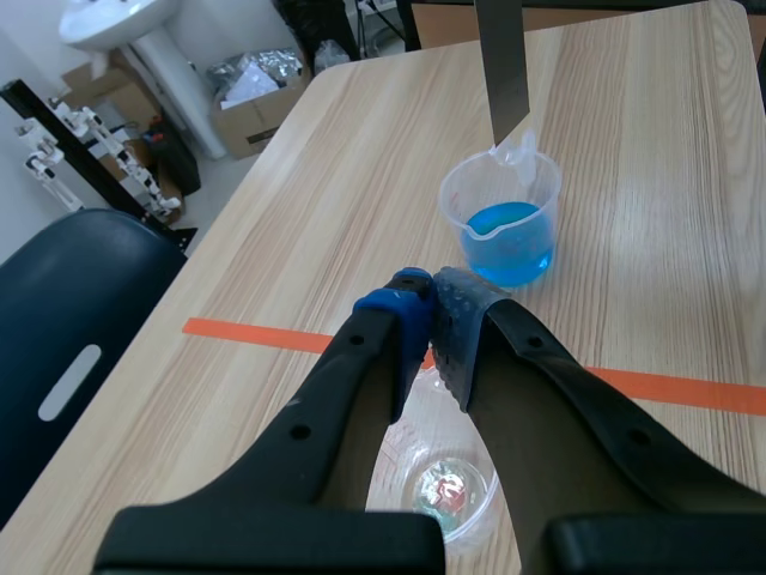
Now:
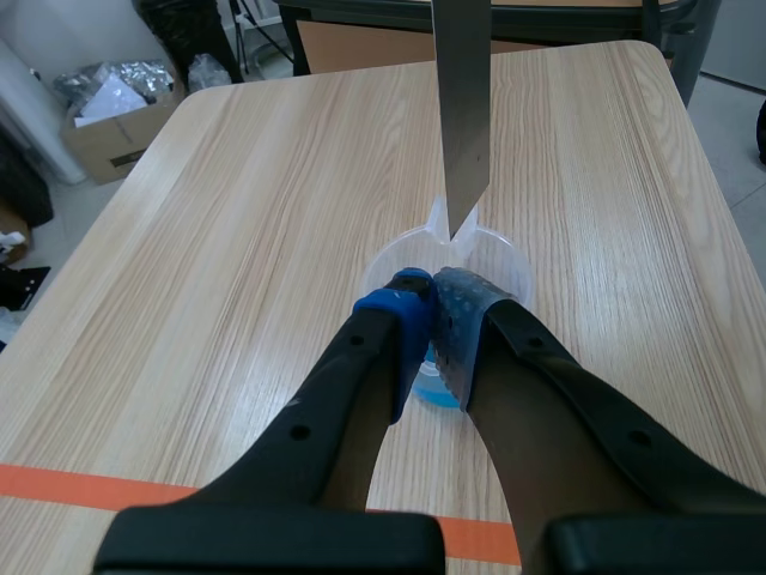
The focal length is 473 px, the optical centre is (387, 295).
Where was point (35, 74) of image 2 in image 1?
[191, 66]
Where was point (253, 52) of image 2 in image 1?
[372, 36]
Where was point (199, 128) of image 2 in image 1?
[327, 97]
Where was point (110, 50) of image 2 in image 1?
[251, 42]
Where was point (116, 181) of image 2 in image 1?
[250, 157]
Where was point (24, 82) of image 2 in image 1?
[183, 72]
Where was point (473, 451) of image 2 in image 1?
hidden
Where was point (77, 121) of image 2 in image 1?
[222, 104]
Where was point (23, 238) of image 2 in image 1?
[179, 203]
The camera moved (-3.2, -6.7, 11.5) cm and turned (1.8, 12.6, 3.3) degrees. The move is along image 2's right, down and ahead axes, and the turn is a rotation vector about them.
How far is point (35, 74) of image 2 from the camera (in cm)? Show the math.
Same point in image 1: (191, 66)
Lens distortion: small
Corrected for the turn = (191, 66) rotated by (-1.8, -12.6, -3.3) degrees = (44, 72)
Shift in x = 44 − 35 = 9 px, too small to triangulate
Estimated depth ≈ 195.3 cm
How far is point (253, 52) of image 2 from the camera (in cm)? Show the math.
Same point in image 1: (372, 36)
Lens distortion: small
Corrected for the turn = (372, 36) rotated by (-1.8, -12.6, -3.3) degrees = (252, 51)
Shift in x = 252 − 253 = -1 px, too small to triangulate
Estimated depth ≈ 227.8 cm
